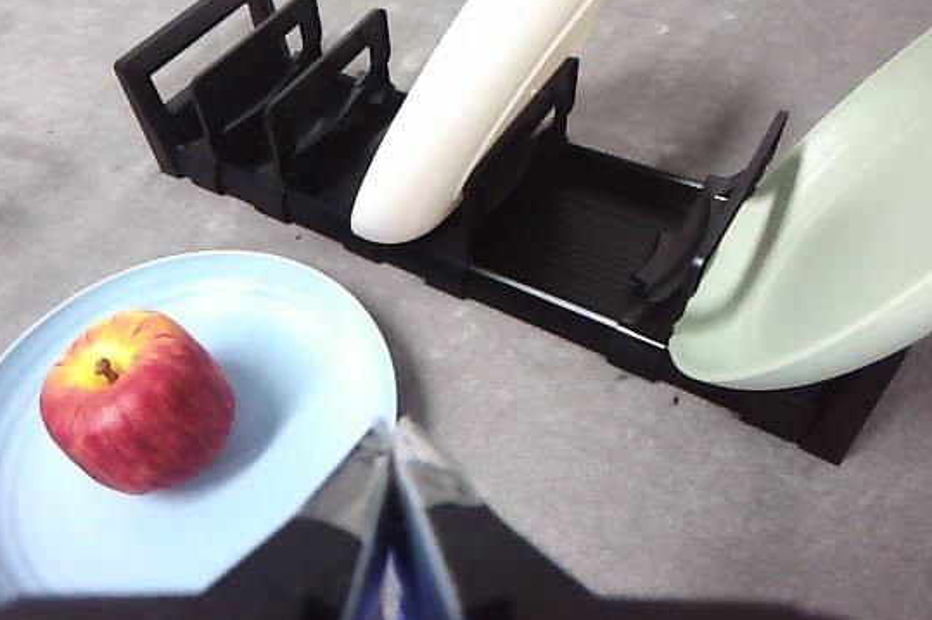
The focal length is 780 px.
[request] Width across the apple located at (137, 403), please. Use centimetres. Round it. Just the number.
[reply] 8
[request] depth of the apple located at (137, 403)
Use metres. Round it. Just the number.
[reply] 0.29
